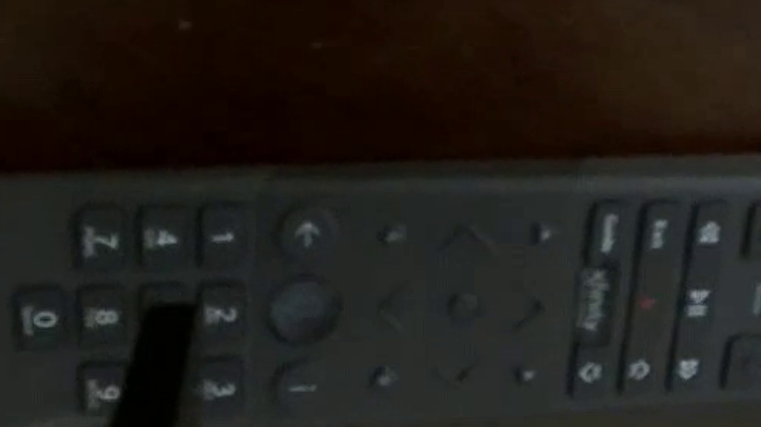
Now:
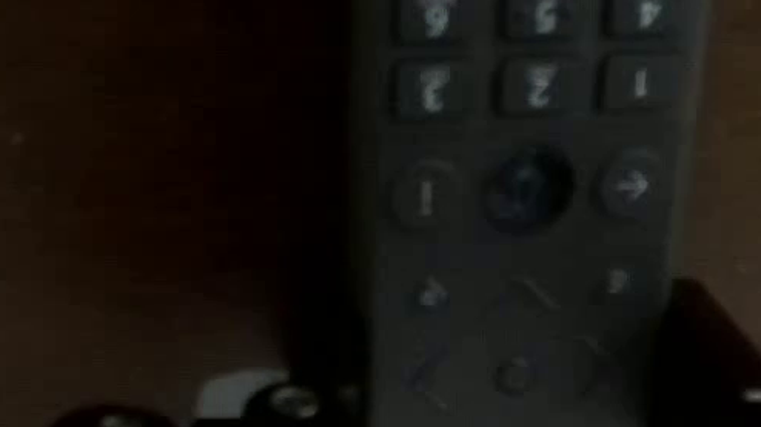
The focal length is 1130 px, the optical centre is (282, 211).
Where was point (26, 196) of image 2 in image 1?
[171, 72]
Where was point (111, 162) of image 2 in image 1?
[248, 70]
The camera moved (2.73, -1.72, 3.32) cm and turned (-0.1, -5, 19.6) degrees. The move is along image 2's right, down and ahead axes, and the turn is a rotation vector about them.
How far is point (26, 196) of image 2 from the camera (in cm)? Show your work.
Match in image 1: (171, 72)
Lens distortion: small
Corrected for the turn = (171, 72) rotated by (0.1, 5, -19.6) degrees = (228, 99)
Parallax in x = 228 - 26 = 202 px
Pixels from centre = 228 - 282 = -54 px
Depth = (focal length · move right - pixels from centre · move ahead) / parallax = (1130 · 2.73 - (-54) · 3.32) / 202 = (3084.9 - (-179.28)) / 202 = 3264.18 / 202 = 16.2 cm
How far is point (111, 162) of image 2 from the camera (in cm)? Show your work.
Match in image 1: (248, 70)
Lens distortion: small
Corrected for the turn = (248, 70) rotated by (0.1, 5, -19.6) degrees = (299, 71)
Parallax in x = 299 - 111 = 188 px
Pixels from centre = 299 - 282 = 17 px
Depth = (focal length · move right - pixels from centre · move ahead) / parallax = (1130 · 2.73 - 17 · 3.32) / 188 = (3084.9 - 56.44) / 188 = 3028.46 / 188 = 16.1 cm
